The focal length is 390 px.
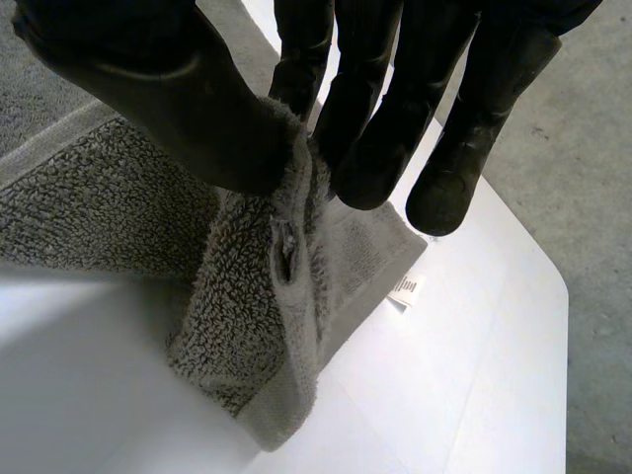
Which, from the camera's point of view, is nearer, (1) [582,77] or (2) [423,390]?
(2) [423,390]

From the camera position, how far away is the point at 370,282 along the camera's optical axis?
0.997 feet

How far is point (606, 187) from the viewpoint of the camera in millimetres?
583

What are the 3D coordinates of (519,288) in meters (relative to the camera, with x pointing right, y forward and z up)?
(0.267, 0.498, -0.071)

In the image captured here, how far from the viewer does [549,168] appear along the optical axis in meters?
0.614

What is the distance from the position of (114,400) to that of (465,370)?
0.273m

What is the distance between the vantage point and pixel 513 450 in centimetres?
31.7

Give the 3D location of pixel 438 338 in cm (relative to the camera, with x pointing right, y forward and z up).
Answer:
(10.6, 32.6, -8.8)

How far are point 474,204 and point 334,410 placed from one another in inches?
16.64

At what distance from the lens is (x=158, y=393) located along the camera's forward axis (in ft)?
0.569

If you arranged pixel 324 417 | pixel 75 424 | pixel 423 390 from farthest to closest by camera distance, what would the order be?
pixel 423 390 → pixel 324 417 → pixel 75 424

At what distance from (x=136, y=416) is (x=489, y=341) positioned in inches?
12.92

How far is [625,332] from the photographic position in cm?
64.0

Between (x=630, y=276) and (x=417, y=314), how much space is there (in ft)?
1.655

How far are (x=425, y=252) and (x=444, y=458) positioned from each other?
0.597 feet

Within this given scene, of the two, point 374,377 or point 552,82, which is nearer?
point 374,377

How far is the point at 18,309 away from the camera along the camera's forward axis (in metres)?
0.157

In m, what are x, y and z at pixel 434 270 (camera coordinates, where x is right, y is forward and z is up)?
(0.119, 0.378, -0.035)

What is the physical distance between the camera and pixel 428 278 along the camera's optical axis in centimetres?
36.2

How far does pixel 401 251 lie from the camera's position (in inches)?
13.67

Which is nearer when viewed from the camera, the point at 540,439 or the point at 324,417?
the point at 324,417

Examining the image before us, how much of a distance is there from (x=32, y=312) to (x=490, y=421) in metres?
0.328

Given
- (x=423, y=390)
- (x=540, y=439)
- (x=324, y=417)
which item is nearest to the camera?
(x=324, y=417)
